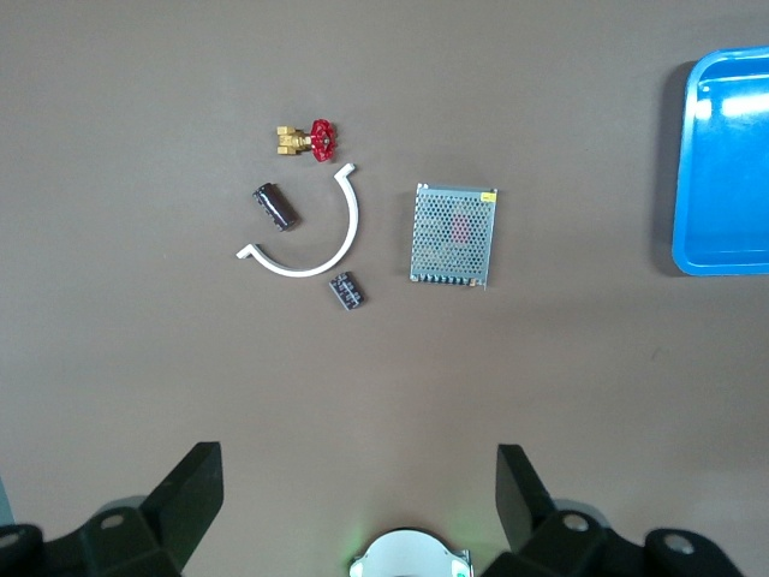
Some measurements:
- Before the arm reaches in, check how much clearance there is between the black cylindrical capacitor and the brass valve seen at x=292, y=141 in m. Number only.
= 0.042
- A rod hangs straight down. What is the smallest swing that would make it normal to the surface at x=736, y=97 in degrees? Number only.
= 1
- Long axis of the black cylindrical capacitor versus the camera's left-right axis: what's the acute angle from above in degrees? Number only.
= 53
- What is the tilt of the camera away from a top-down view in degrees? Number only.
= 13
